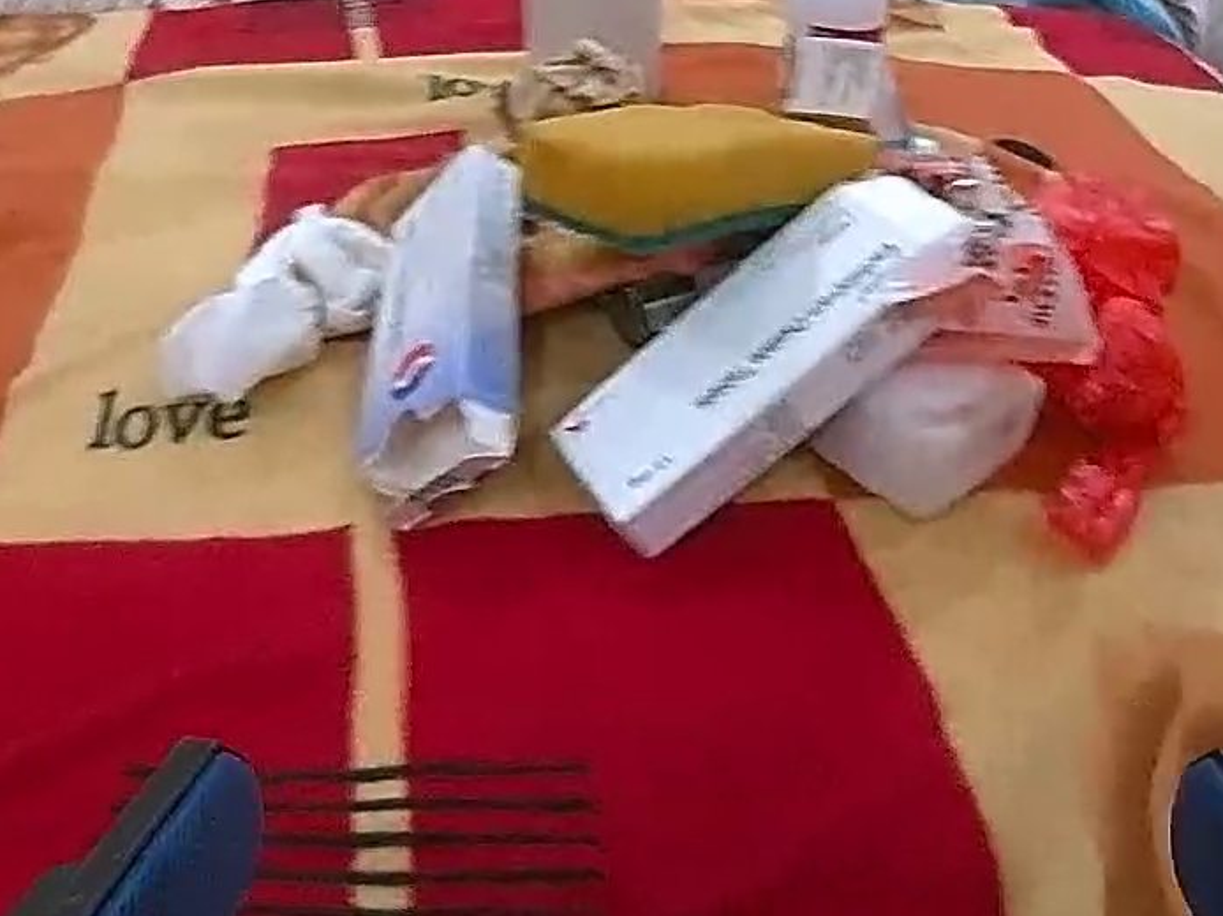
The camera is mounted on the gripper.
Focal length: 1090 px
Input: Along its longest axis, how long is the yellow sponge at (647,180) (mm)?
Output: Around 95 millimetres
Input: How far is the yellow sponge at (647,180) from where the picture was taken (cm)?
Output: Around 28.3 centimetres
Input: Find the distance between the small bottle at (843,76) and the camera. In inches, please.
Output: Around 13.1 inches
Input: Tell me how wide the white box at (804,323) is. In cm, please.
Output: Around 4.8 centimetres
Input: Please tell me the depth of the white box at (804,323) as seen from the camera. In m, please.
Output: Around 0.281 metres
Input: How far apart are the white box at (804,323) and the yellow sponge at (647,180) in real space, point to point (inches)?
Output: Around 2.2 inches
